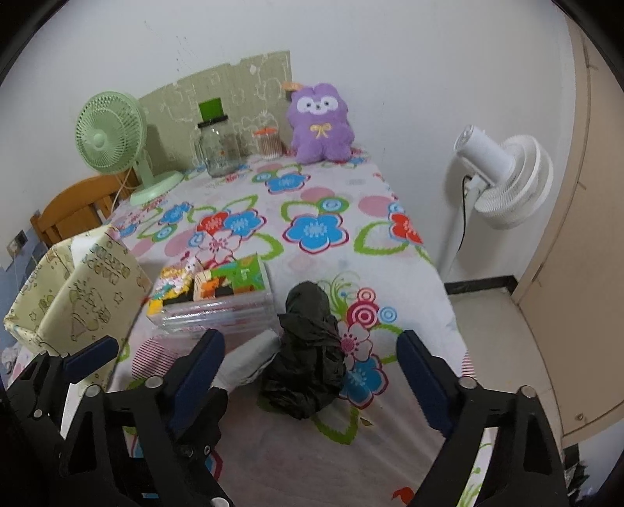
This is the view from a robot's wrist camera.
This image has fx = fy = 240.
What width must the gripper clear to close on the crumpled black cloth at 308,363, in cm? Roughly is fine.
4 centimetres.

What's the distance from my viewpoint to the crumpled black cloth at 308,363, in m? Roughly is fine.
0.15 metres.

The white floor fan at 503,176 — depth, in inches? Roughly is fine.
16 inches.

